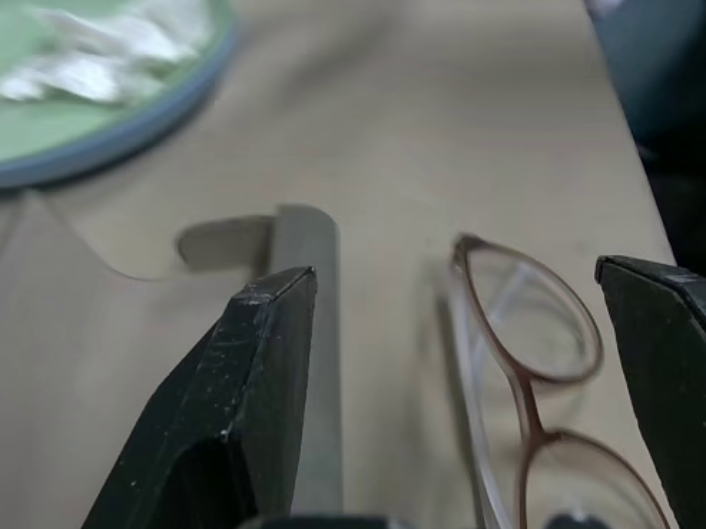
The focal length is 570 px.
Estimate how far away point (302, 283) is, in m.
0.10
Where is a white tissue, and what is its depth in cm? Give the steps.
Location: (113, 60)
Edge pixels: (12, 69), (211, 27)
Size in the image = sqrt((211 - 12)**2 + (69 - 27)**2) = 203 px
Physical size ~ 11.7 cm
Distance = focal length * physical size / size in the image = 570 * 11.7 / 203 = 32.9 cm
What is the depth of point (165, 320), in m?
0.20
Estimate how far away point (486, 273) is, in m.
0.20
